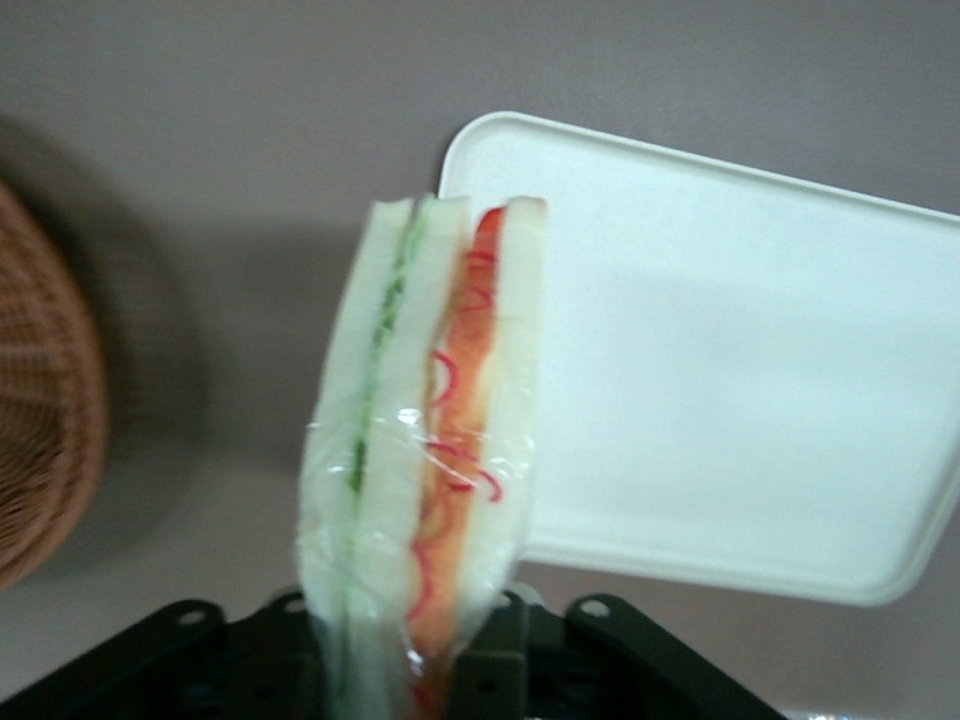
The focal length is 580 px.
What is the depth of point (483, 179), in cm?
32.4
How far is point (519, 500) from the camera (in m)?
0.114
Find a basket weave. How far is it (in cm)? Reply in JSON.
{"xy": [41, 450], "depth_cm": 34.0}
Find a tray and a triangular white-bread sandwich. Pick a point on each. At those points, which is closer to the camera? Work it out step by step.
Tray: pixel (747, 431), depth ≈ 37.8 cm
Triangular white-bread sandwich: pixel (417, 456), depth ≈ 11.0 cm
Comparison: 11.0 < 37.8
Closer: triangular white-bread sandwich
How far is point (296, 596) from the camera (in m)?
0.116
